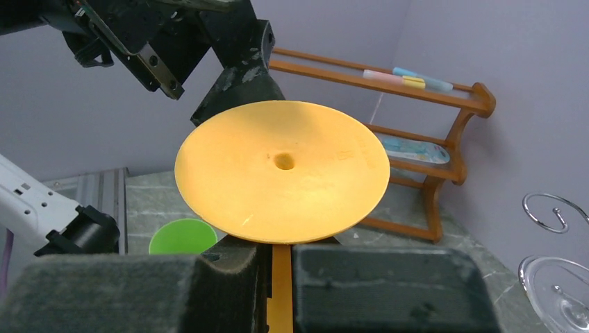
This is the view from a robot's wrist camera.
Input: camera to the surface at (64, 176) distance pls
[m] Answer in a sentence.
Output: The estimated depth of the surface at (64, 176) from the camera is 0.665 meters.
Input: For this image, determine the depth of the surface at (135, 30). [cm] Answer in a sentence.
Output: The distance between the lens and the surface at (135, 30) is 15.1 centimeters.
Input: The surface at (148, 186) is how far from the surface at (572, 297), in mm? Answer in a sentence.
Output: The distance separating the surface at (572, 297) and the surface at (148, 186) is roughly 710 millimeters.
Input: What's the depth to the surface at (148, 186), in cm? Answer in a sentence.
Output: In camera coordinates, the surface at (148, 186) has a depth of 67.7 centimeters.
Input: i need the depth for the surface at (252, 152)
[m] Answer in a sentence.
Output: The surface at (252, 152) sits 0.111 meters from the camera.
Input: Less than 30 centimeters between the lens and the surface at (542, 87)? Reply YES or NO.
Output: NO.
